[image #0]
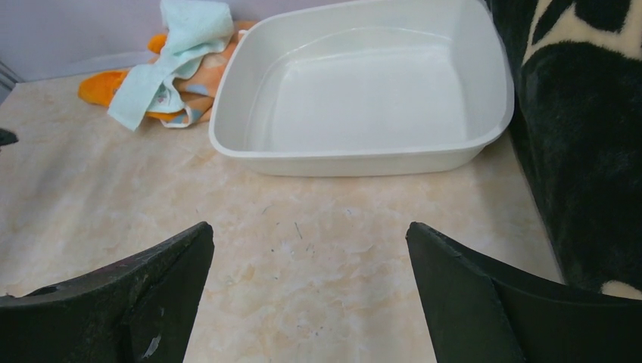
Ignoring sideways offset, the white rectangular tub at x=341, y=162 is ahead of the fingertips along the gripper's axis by 174 mm.
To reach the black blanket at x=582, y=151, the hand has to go right.
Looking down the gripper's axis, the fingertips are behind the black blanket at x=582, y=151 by 72 mm.
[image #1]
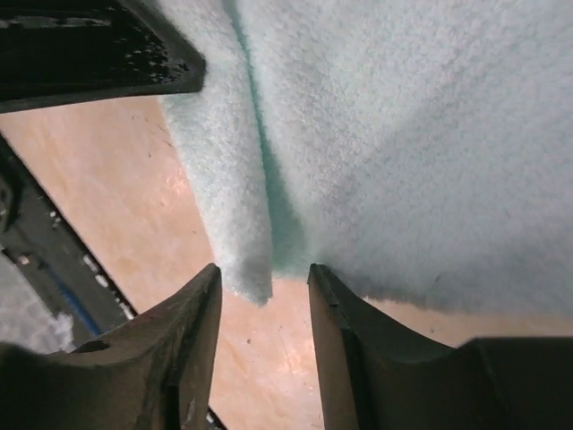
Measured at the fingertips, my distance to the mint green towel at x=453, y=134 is 80 mm.
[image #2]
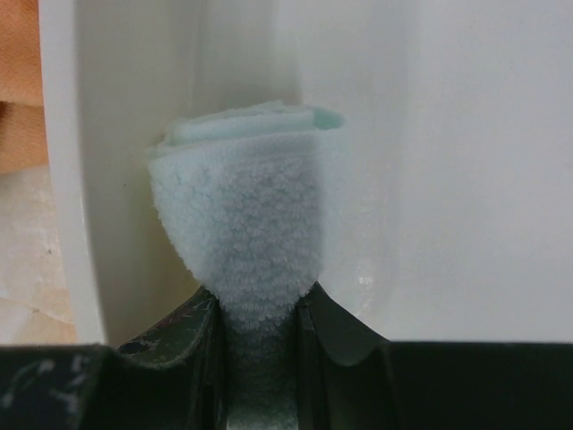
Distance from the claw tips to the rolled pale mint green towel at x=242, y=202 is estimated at 56 mm.
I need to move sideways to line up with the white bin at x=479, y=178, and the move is 92 mm to the right.
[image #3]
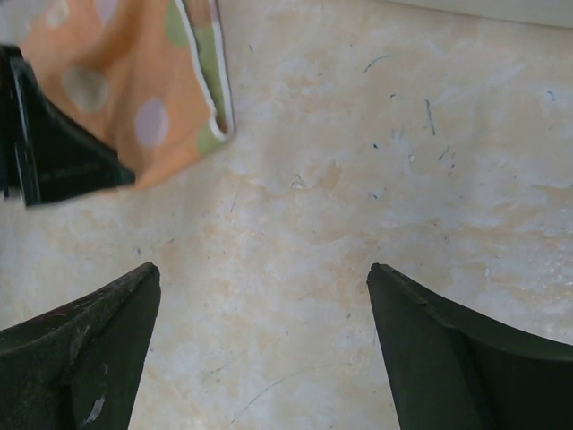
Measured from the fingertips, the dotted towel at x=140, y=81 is 291 mm away.
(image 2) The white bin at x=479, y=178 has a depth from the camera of 167 mm.
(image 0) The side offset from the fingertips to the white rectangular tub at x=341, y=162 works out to 26 mm to the right.
